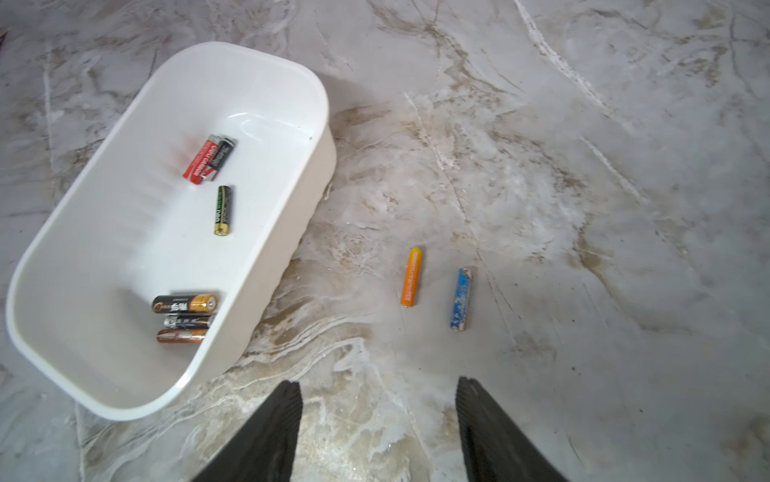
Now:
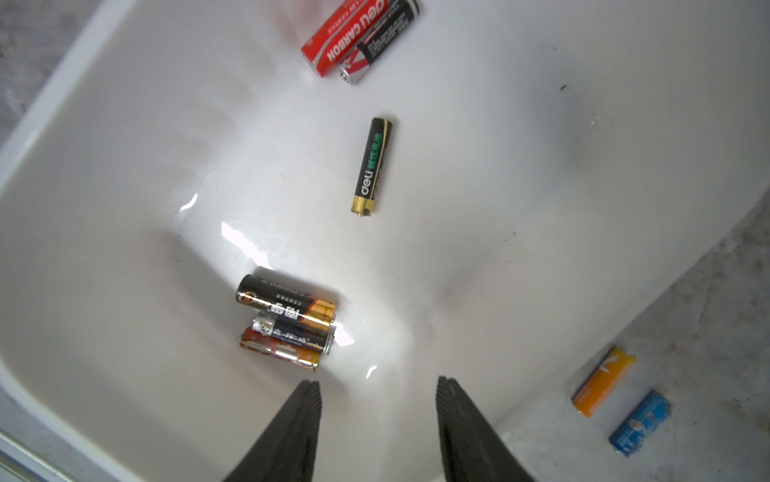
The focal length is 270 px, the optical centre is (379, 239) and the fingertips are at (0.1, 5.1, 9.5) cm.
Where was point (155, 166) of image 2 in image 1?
[111, 247]
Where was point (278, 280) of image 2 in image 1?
[180, 293]
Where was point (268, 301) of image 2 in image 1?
[169, 304]
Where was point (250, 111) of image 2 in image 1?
[163, 211]
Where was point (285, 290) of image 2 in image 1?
[181, 294]
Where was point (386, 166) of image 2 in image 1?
[231, 207]
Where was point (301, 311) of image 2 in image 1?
[188, 302]
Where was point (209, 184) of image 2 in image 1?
[145, 254]
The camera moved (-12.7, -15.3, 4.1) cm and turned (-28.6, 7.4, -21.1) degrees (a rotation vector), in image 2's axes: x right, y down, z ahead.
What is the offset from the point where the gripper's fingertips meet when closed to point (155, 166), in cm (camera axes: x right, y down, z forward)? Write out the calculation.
Same point in image 1: (111, 247)
Lens distortion: small
Without the rotation = (111, 247) rotated by (28.6, -7.4, 21.1) degrees = (-5, -71)
Disparity in y = -71 - 166 = -237 px
Pixels from centre = -71 - 239 = -310 px
Depth = (focal length * move down - pixels from centre * move ahead) / disparity = (270 * (-15.3) - (-310) * 4.1) / (-237) = (-4131 - (-1271)) / (-237) = -2860 / (-237) = 12.1 cm
Right of the camera: about -10.0 cm
Down from the camera: about -3.1 cm
Offset = (right, down, depth) - fingertips = (-10.0, -3.1, 12.1) - (0.1, 5.1, 9.5) = (-10.1, -8.2, 2.6) cm
Would closing now pinch that exact spot? no
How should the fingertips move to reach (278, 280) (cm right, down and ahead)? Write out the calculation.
Same point in image 1: (180, 293)
Lens distortion: small
Without the rotation = (180, 293) rotated by (28.6, -7.4, 21.1) degrees = (114, 52)
Disparity in y = 52 - 280 = -228 px
Pixels from centre = 52 - 239 = -187 px
Depth = (focal length * move down - pixels from centre * move ahead) / disparity = (270 * (-15.3) - (-187) * 4.1) / (-228) = (-4131 - (-766.7)) / (-228) = -3364.3 / (-228) = 14.8 cm
Right of the camera = (x - centre x) * depth / focal length = (278 - 379) * 14.8 / 270 = -5.5 cm
Down from the camera = (y - centre y) * depth / focal length = (280 - 239) * 14.8 / 270 = 2.2 cm
Offset = (right, down, depth) - fingertips = (-5.5, 2.2, 14.8) - (0.1, 5.1, 9.5) = (-5.6, -2.9, 5.3) cm
Would closing now pinch that exact spot? no
